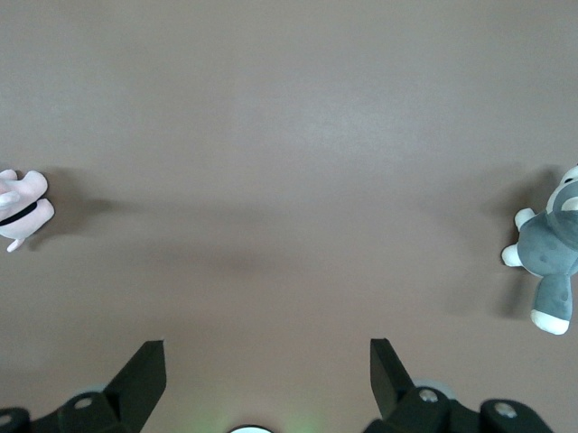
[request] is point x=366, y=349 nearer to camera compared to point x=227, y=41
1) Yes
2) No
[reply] 2
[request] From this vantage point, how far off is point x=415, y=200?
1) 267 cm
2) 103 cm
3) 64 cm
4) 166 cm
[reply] 3
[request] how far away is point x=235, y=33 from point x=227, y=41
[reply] 2 cm
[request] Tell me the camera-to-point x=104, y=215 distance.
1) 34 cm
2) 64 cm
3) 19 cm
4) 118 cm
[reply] 2
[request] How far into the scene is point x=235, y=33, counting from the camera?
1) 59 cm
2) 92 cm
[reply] 1
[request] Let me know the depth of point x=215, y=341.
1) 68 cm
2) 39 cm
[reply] 1
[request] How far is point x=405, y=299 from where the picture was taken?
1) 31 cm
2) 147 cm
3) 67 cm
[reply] 3
